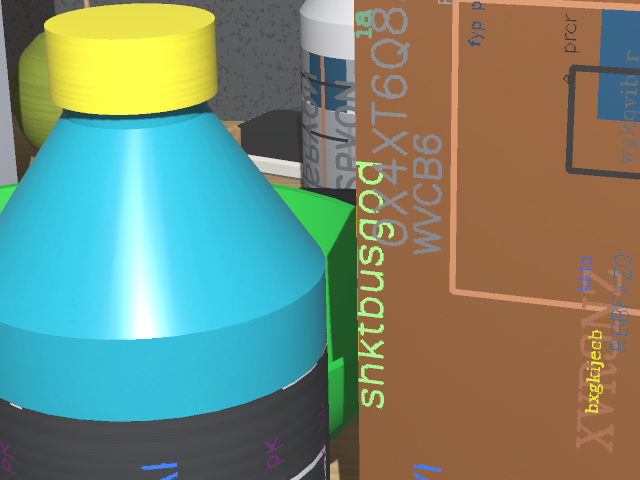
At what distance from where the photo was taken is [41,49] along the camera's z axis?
664 mm

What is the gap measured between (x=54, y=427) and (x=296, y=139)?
45.0 centimetres

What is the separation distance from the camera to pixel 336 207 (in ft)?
1.560

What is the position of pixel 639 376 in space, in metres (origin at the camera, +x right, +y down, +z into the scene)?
(0.057, 0.024, 0.270)

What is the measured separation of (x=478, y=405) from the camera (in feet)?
0.929

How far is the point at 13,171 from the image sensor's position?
2.036 feet

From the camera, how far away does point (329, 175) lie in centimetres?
57.9

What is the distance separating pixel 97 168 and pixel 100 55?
19 millimetres

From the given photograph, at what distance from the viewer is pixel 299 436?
0.277m

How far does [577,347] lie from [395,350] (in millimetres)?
34

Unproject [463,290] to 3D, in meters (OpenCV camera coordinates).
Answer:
(0.026, 0.009, 0.276)

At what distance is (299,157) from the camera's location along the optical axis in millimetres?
677

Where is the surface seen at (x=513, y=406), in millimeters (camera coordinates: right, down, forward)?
(36, 31, 281)

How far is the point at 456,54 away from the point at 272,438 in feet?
0.245

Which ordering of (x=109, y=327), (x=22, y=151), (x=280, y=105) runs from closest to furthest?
(x=109, y=327)
(x=22, y=151)
(x=280, y=105)

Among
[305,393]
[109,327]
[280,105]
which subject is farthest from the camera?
[280,105]

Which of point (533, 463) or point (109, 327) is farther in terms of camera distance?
point (533, 463)

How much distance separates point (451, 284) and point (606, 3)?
59mm

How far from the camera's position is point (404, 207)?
0.275m

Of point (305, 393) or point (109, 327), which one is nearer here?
point (109, 327)

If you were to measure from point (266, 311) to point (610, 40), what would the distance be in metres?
0.074

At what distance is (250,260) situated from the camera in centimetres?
26.4
